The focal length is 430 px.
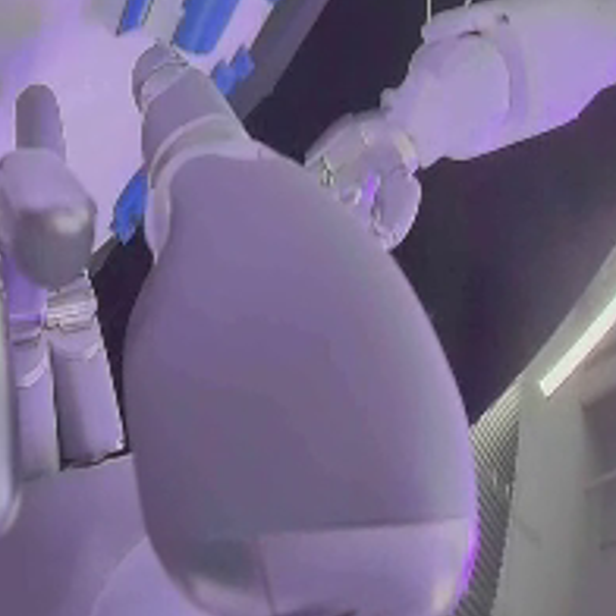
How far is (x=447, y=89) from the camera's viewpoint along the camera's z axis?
15.36 inches

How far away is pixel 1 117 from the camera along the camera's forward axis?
112mm

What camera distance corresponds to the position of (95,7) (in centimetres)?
12.1

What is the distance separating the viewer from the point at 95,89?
0.534ft
